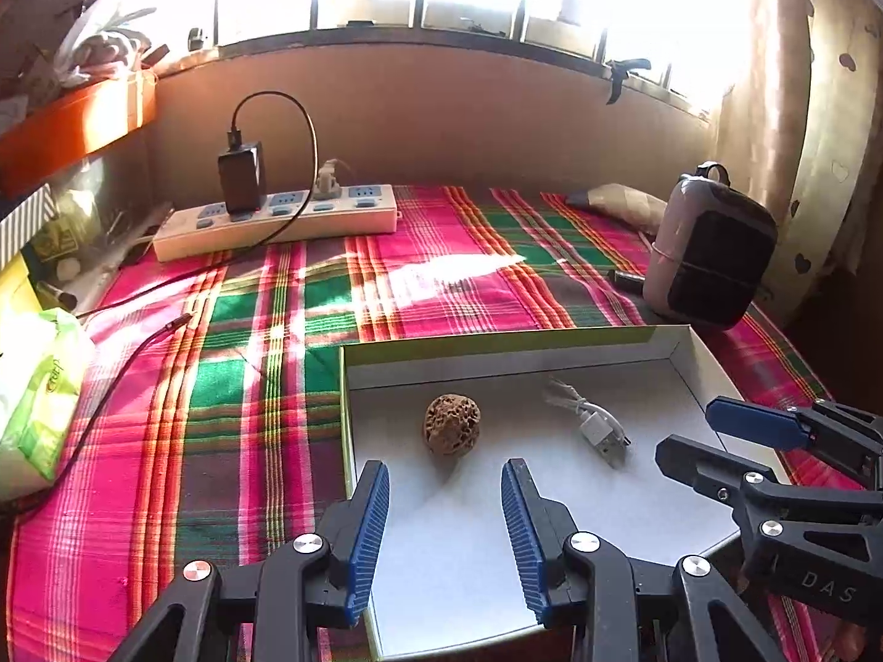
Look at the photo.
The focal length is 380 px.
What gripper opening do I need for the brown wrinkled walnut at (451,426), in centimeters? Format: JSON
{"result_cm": 2.6}

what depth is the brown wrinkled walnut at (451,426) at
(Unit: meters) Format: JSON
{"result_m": 0.172}

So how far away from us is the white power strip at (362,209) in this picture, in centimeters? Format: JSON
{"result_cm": 32.7}

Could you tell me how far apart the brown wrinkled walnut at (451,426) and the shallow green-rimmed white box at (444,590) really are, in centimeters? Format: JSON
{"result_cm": 7.4}

